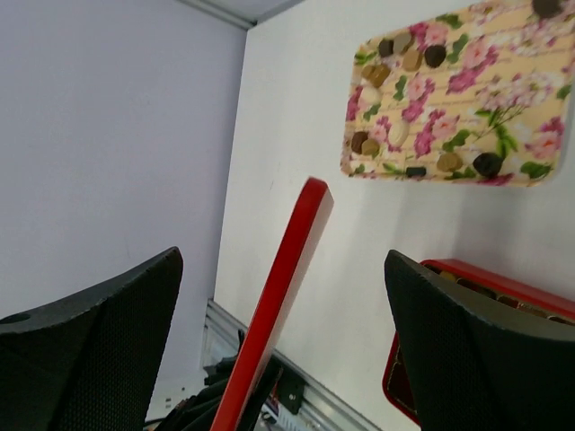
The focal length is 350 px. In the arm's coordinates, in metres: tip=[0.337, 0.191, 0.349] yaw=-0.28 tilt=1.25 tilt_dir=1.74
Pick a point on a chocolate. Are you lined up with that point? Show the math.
Chocolate: at (436, 53)
Going straight down, the gripper lands at: (550, 263)
Error right in the image ≈ -0.094 m
Error up in the image ≈ 0.270 m
Image right, in the arm's axes = (cos(yaw), sin(yaw)) = (cos(-0.28), sin(-0.28)) = (0.961, -0.276)
Image up, in the arm's axes = (-sin(yaw), cos(yaw)) = (0.276, 0.961)
Move = error right × image right + error up × image up = -0.094 × (0.961, -0.276) + 0.270 × (0.276, 0.961) = (-0.016, 0.285) m
Target = tip + move = (0.337, 0.191) + (-0.016, 0.285) = (0.321, 0.476) m
Distance to move = √((-0.016)² + 0.285²) = 0.285 m
Lined up (within 0.02 m)? 0.285 ≥ 0.02, so no
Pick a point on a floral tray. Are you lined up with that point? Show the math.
Floral tray: at (494, 101)
Going straight down, the gripper lands at: (550, 263)
Error right in the image ≈ -0.034 m
Error up in the image ≈ 0.185 m
Image right, in the arm's axes = (cos(yaw), sin(yaw)) = (cos(-0.28), sin(-0.28)) = (0.961, -0.276)
Image up, in the arm's axes = (-sin(yaw), cos(yaw)) = (0.276, 0.961)
Move = error right × image right + error up × image up = -0.034 × (0.961, -0.276) + 0.185 × (0.276, 0.961) = (0.018, 0.187) m
Target = tip + move = (0.337, 0.191) + (0.018, 0.187) = (0.355, 0.378) m
Distance to move = √(0.018² + 0.187²) = 0.188 m
Lined up (within 0.02 m)? 0.188 ≥ 0.02, so no
